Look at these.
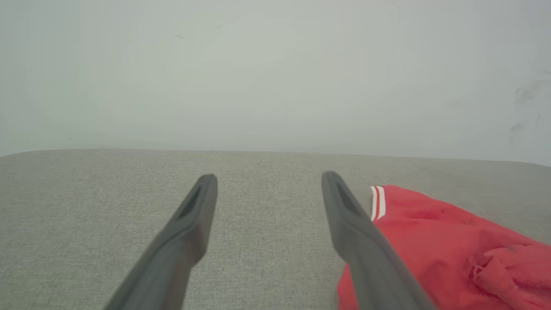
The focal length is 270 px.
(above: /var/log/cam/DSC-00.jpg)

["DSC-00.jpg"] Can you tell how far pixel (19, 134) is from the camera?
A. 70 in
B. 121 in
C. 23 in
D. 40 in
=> C.
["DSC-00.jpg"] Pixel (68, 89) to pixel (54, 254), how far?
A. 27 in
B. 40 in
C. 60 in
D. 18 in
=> D.
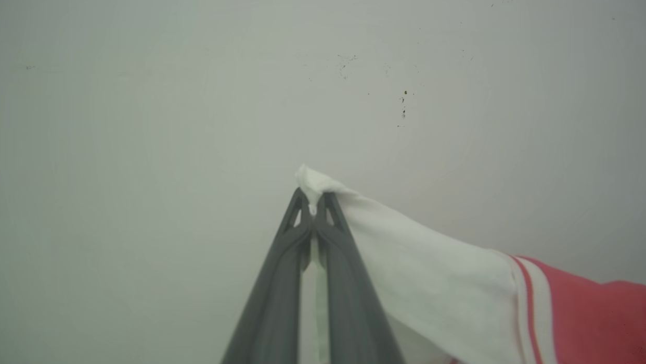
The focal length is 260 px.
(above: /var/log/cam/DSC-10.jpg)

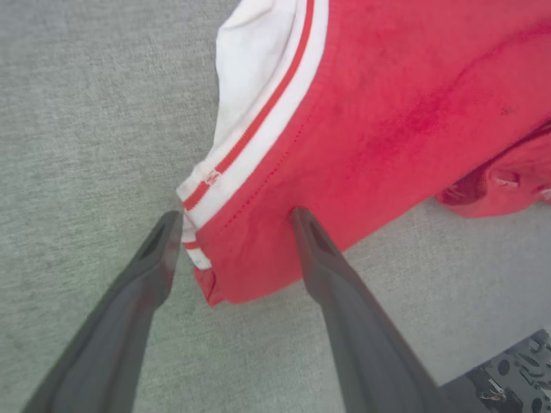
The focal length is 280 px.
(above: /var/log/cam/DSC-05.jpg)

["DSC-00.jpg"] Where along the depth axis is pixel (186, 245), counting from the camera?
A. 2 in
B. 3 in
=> B.
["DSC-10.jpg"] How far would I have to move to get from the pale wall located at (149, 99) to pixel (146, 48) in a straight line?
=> 3 in
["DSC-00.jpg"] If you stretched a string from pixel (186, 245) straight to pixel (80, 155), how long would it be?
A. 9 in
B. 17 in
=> B.
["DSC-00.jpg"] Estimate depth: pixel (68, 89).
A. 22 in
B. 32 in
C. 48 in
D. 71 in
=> A.
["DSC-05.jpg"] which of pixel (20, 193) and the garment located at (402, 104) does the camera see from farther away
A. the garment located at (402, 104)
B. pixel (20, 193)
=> A.
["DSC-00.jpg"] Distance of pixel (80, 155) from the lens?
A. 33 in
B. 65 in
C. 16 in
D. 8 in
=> C.
